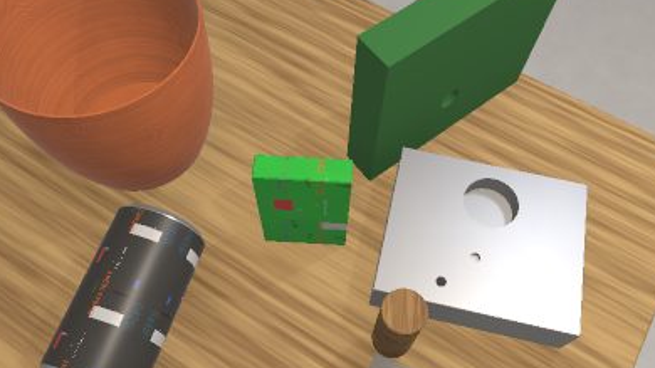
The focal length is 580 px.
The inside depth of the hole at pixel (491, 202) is 1.6 centimetres.
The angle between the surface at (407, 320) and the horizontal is 0 deg.
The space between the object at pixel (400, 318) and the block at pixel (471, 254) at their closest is 0.6 centimetres.
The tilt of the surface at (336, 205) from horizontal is 90 deg.
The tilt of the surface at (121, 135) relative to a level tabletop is 89 deg.
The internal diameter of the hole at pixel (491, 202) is 4.1 centimetres.
